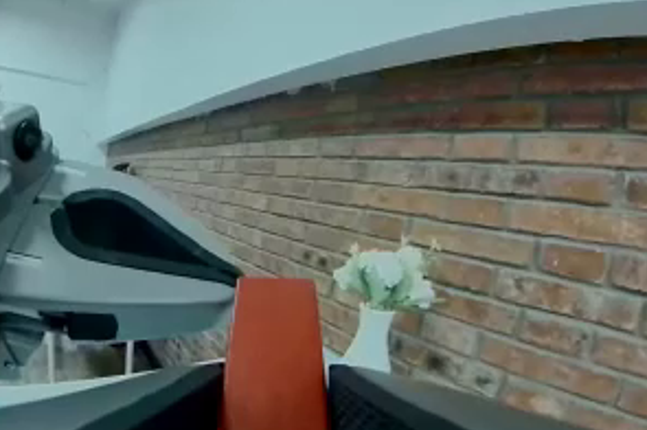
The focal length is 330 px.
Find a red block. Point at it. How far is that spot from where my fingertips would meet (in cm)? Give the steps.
Where the fingertips would meet: at (260, 369), depth: about 10.7 cm
Red block: at (270, 345), depth: about 10.2 cm
Forward = object depth - fingertip depth = 10.2 - 10.7 = -0.5 cm
Right of the fingertips: about 0.4 cm
Down from the fingertips: about -1.1 cm
Total distance = sqrt(forward^2 + right^2 + down^2) = sqrt((-0.5)^2 + 0.4^2 + (-1.1)^2) = 1.3 cm
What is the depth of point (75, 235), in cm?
13.6
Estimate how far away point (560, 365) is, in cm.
40.5
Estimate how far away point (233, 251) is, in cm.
117.9
